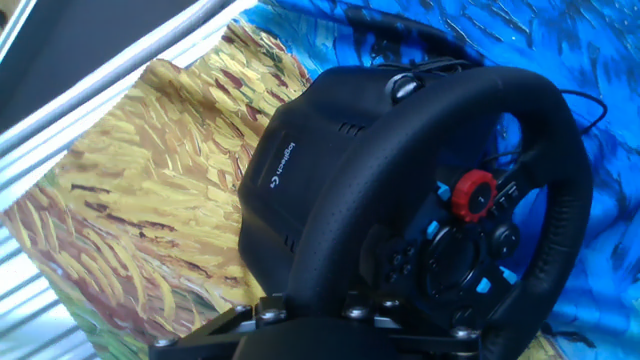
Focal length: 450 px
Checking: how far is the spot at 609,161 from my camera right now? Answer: 18.2 in
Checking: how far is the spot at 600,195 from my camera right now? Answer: 17.9 in
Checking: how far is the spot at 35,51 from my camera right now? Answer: 25.1 in
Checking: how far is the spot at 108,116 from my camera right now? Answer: 21.4 in
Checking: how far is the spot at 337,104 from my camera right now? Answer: 16.2 in
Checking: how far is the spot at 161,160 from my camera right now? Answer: 21.2 in
